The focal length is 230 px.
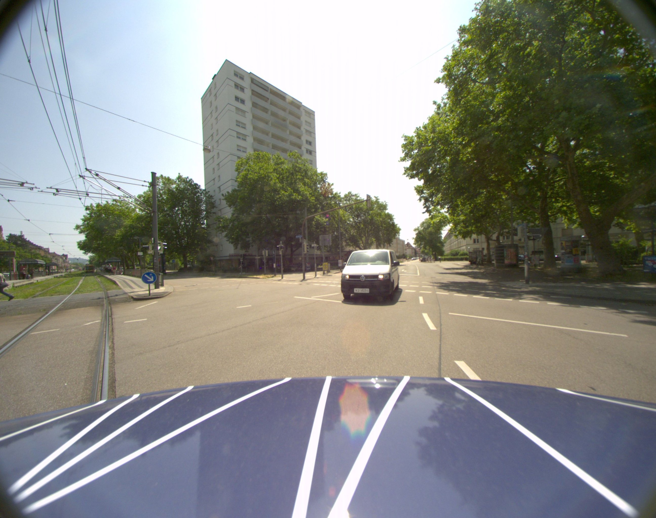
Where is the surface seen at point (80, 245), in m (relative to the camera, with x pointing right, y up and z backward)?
(-76.04, 4.83, -70.29)

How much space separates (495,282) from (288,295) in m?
14.0

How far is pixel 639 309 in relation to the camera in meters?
7.43

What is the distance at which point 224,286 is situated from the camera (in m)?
16.9

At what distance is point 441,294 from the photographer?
10.7 metres

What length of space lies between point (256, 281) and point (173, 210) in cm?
3892

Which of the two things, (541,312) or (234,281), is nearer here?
(541,312)

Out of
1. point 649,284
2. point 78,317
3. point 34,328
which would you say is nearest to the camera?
point 34,328

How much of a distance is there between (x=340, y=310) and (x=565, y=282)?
15.7 metres

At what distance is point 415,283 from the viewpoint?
1535 centimetres

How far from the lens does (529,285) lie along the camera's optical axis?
43.3 ft

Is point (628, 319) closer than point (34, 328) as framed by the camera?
Yes

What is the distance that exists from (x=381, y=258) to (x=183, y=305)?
8.46m

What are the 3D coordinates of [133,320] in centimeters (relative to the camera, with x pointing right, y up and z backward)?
(-616, -186, -724)

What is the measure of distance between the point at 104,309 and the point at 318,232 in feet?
90.8

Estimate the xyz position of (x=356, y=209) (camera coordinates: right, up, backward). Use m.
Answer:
(6.55, 12.26, -54.66)

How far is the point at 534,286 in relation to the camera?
1307cm

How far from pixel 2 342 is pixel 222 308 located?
491 cm

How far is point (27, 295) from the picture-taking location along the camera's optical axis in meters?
15.0

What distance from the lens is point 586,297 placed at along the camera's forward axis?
30.1 ft

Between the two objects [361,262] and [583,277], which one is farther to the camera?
[583,277]

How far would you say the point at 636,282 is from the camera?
12290 millimetres

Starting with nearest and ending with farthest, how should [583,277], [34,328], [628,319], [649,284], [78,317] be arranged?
[628,319], [34,328], [78,317], [649,284], [583,277]
